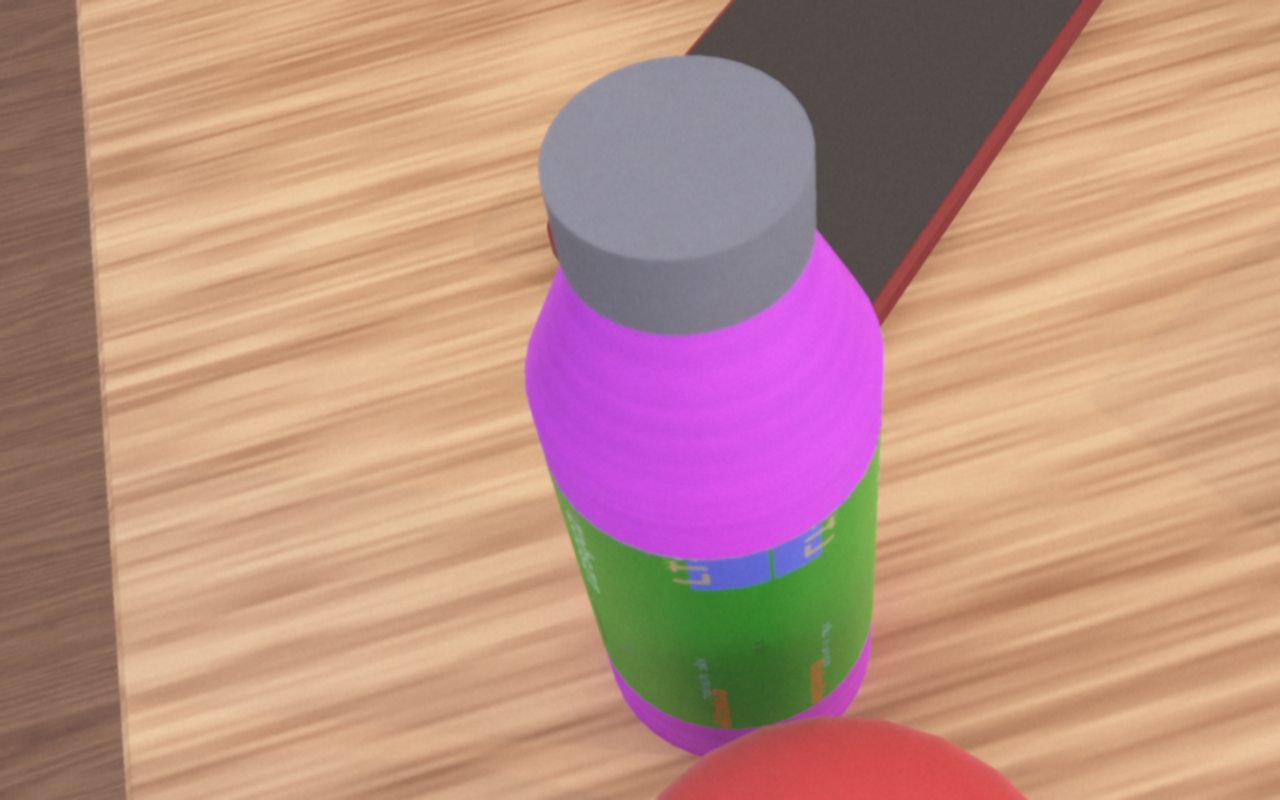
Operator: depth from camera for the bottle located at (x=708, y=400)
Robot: 6.5 inches
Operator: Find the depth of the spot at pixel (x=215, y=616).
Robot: 10.7 inches
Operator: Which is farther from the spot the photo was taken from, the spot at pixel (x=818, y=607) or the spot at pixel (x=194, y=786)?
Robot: the spot at pixel (x=194, y=786)
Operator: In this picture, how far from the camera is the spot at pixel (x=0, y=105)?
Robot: 52.2 inches
